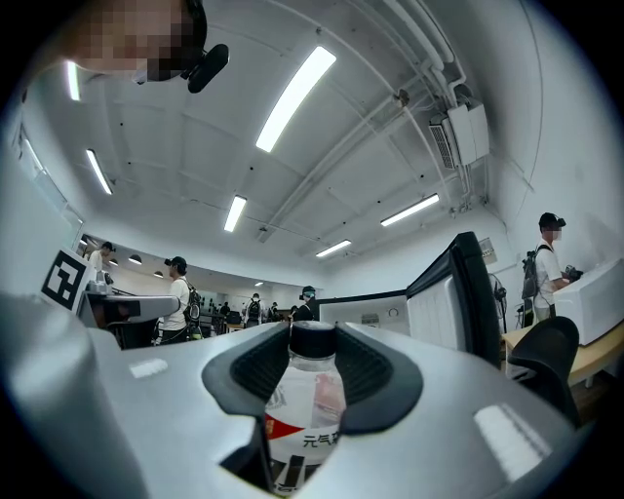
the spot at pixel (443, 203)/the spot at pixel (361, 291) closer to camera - The spot at pixel (443, 203)
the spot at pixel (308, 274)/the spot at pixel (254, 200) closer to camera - The spot at pixel (254, 200)
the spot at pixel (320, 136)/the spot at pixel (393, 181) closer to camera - The spot at pixel (320, 136)
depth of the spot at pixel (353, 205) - 3.4 meters
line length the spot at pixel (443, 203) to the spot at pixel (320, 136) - 3.3 meters
